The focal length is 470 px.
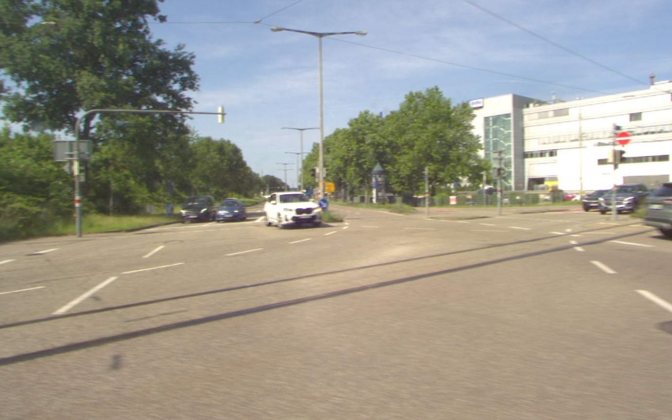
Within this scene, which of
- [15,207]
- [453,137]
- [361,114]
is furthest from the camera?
[361,114]

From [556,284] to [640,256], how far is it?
4371mm

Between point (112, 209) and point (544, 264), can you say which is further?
point (112, 209)

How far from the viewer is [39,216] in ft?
73.1

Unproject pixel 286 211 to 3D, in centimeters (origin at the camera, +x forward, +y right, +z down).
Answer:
(2102, -222, 4)

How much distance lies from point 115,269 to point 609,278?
9458mm

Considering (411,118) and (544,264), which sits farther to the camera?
(411,118)

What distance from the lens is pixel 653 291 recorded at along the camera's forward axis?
709 cm

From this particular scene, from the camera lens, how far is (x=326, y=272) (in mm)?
9177

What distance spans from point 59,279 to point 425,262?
7.21 metres

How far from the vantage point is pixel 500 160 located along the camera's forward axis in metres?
32.9

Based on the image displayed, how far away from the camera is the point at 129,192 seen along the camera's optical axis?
161ft

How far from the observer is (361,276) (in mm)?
8558

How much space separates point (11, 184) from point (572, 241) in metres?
24.2

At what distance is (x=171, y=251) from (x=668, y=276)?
1147 centimetres

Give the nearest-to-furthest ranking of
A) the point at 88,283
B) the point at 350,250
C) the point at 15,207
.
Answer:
the point at 88,283, the point at 350,250, the point at 15,207

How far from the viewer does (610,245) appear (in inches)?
498

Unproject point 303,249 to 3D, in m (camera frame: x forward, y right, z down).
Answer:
(12.92, -0.88, 1.04)

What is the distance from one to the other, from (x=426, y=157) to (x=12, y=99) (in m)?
45.8

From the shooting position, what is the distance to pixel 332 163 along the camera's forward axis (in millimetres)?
78340

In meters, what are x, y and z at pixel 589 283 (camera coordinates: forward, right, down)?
(7.60, 4.01, 1.12)

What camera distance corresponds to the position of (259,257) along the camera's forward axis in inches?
454

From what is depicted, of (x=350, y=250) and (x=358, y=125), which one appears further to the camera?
(x=358, y=125)
